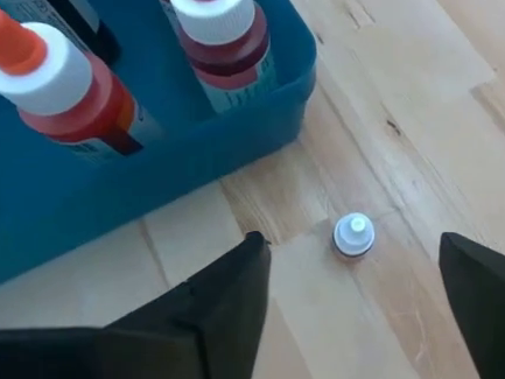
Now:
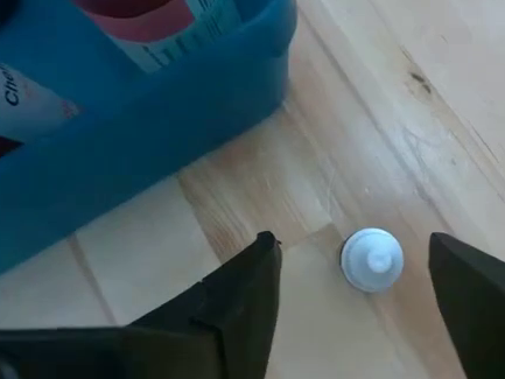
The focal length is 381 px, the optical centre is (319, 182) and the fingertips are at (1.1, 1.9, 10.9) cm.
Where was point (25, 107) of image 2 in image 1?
[145, 123]
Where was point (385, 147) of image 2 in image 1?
[367, 169]
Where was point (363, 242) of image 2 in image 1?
[350, 220]
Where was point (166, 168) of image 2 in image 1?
[214, 175]
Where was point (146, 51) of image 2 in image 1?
[226, 95]
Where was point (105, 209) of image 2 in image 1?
[168, 200]
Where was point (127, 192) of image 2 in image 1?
[188, 188]
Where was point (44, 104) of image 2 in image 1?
[151, 121]
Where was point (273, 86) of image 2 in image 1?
[295, 124]
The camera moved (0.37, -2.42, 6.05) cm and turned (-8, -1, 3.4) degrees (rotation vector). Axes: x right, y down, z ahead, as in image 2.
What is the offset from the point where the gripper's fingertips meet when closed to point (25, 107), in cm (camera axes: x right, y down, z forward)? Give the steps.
Match in image 1: (145, 123)
Lens distortion: small
With the camera's turn undone = (145, 123) rotated by (8, 1, -3.4) degrees = (143, 78)
Disparity in x = 143 - 25 = 118 px
Pixels from centre = 143 - 319 = -176 px
Depth = (focal length * move right - pixels from centre * move ahead) / disparity = (381 * 0.37 - (-176) * 6.05) / 118 = (140.97 - (-1064.8)) / 118 = 1205.77 / 118 = 10.2 cm
Right of the camera = (x - centre x) * depth / focal length = (25 - 319) * 10.2 / 381 = -7.9 cm
Down from the camera = (y - centre y) * depth / focal length = (107 - 182) * 10.2 / 381 = -2.0 cm
Offset = (right, down, depth) - fingertips = (-7.9, -2.0, 10.2) - (1.1, 1.9, 10.9) = (-9.0, -3.9, -0.7) cm
Between the fingers? no
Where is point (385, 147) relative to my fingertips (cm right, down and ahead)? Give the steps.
Match in image 1: (367, 169)
Lens distortion: small
With the camera's turn undone = (367, 169) rotated by (8, 1, -3.4) degrees = (372, 112)
Disparity in y = 112 - 147 = -35 px
Pixels from centre = 112 - 182 = -70 px
Depth = (focal length * move down - pixels from centre * move ahead) / disparity = (381 * (-2.42) - (-70) * 6.05) / (-35) = (-922.02 - (-423.5)) / (-35) = -498.52 / (-35) = 14.2 cm
Right of the camera = (x - centre x) * depth / focal length = (385 - 319) * 14.2 / 381 = 2.5 cm
Down from the camera = (y - centre y) * depth / focal length = (147 - 182) * 14.2 / 381 = -1.3 cm
Offset = (right, down, depth) - fingertips = (2.5, -1.3, 14.2) - (1.1, 1.9, 10.9) = (1.4, -3.2, 3.3) cm
Between the fingers? no
